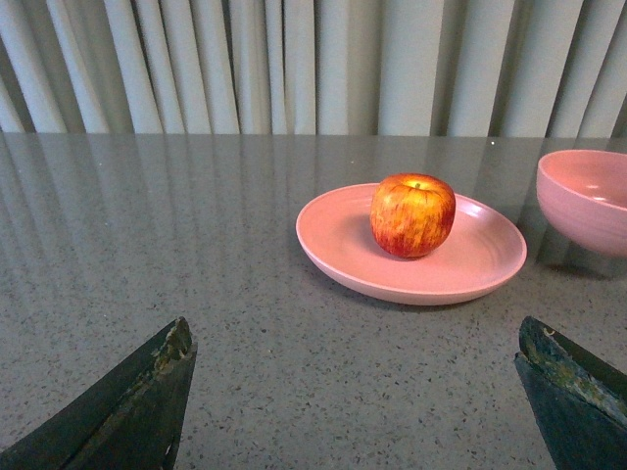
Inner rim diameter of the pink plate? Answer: 18.0 cm
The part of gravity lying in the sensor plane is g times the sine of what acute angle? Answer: 62°
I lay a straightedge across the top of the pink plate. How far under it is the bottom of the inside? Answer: 2.4 cm
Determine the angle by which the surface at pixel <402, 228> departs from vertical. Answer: 6°
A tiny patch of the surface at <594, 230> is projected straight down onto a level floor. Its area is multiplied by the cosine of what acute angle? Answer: 77°
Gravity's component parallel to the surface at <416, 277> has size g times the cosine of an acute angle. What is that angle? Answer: 88°
